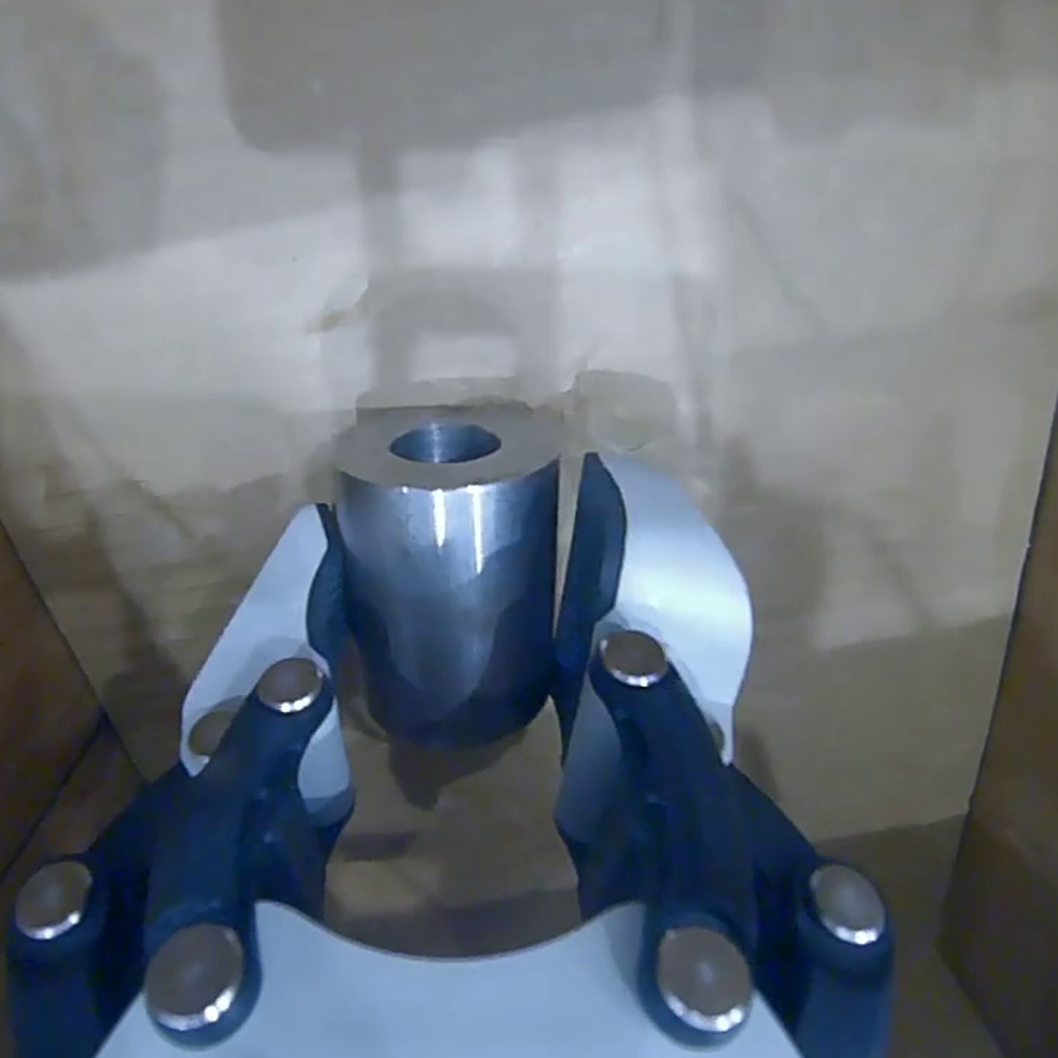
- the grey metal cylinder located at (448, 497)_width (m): 0.033
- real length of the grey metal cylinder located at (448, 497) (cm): 5.7
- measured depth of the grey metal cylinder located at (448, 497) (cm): 9.5
